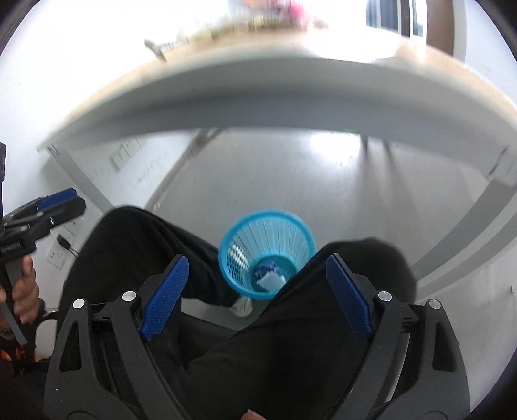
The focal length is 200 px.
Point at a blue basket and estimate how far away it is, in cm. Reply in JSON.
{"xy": [277, 236], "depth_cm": 69.5}
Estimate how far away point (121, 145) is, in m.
0.760
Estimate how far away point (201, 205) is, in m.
1.017
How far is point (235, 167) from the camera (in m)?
1.160
